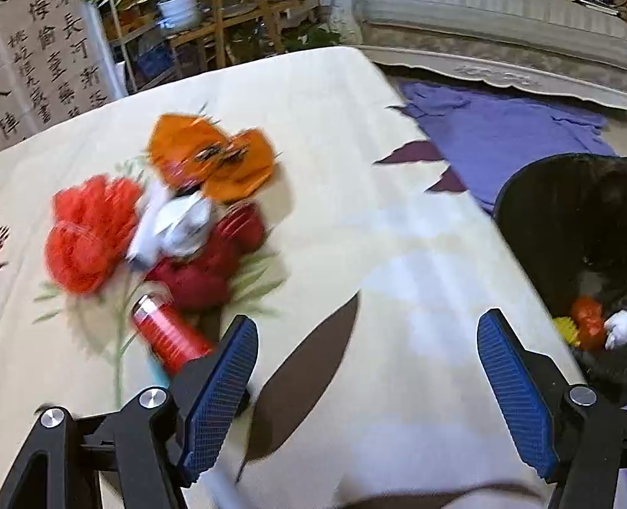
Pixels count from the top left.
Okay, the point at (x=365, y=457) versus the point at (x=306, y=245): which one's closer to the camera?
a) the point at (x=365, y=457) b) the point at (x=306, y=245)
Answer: a)
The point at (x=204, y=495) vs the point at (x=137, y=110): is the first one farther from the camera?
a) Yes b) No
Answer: b)
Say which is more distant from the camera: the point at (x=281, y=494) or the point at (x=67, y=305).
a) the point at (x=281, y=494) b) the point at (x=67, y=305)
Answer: b)
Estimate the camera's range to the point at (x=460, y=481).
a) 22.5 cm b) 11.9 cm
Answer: b)
